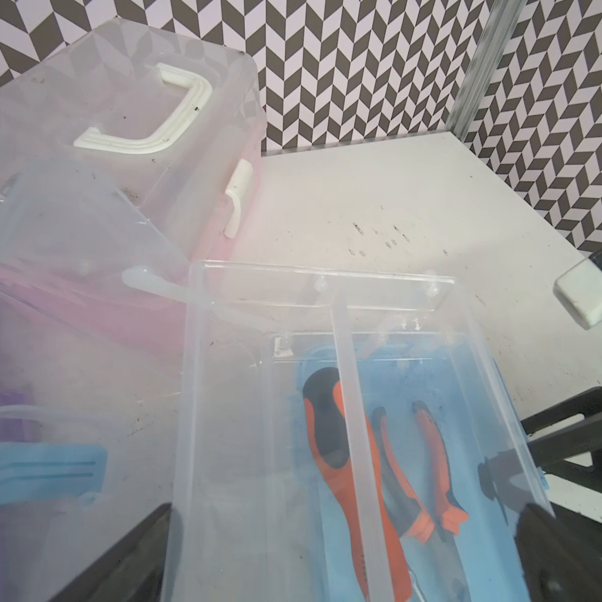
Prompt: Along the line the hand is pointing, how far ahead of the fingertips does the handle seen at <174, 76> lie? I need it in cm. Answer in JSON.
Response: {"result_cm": 27.0}

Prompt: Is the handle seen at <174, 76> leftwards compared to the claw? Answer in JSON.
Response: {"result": true}

